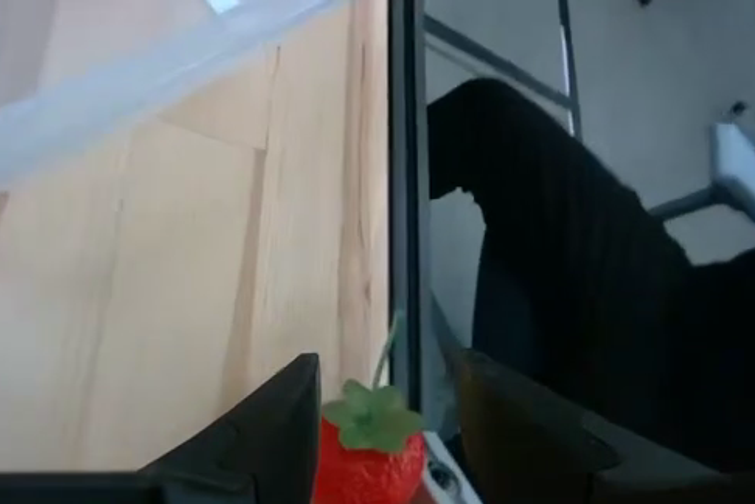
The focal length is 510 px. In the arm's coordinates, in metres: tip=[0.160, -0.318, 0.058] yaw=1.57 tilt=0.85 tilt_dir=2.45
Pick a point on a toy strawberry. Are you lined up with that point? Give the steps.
Toy strawberry: pixel (364, 461)
Going straight down, the gripper lands at: (254, 389)
Gap right in the picture ≈ 0.016 m
Gap up in the picture ≈ -0.020 m
Picture right, in the arm's axes = (cos(yaw), sin(yaw)) = (cos(1.57), sin(1.57)) = (0.001, 1.000)
Picture up, in the arm's axes = (-sin(yaw), cos(yaw)) = (-1.000, 0.001)
Move = gap right · picture right + gap up · picture up = 0.016 · (0.001, 1.000) + (-0.020) · (-1.000, 0.001) = (0.020, 0.016) m
New position = tip + move = (0.160, -0.318) + (0.020, 0.016) = (0.180, -0.302) m
Length of the move = √(0.020² + 0.016²) = 0.026 m
Lined up (within 0.02 m)? 0.026 ≥ 0.02, so no
